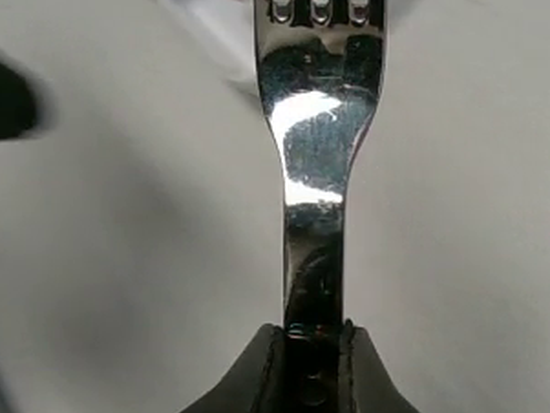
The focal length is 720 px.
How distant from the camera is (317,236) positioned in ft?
0.448

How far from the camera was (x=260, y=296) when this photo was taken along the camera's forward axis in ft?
1.047

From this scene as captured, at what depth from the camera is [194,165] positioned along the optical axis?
1.154ft

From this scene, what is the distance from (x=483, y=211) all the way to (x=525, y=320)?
0.046 metres

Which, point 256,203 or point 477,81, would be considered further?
point 256,203

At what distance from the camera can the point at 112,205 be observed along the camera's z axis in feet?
1.228

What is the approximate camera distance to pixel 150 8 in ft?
1.262

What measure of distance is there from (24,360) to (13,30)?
191mm

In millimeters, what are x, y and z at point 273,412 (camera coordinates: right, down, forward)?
(0, 28, 96)

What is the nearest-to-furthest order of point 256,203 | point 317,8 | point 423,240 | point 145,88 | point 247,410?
point 247,410 < point 317,8 < point 423,240 < point 256,203 < point 145,88

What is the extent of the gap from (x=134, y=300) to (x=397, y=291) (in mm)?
138

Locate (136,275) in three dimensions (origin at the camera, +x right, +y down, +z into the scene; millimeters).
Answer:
(-67, 34, 358)

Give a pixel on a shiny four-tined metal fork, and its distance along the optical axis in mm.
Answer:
[311, 163], 138 mm

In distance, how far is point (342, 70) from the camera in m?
0.129

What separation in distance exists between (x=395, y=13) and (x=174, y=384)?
0.637 ft

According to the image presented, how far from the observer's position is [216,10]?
358mm

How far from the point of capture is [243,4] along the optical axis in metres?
0.349

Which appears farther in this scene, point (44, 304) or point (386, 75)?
point (44, 304)
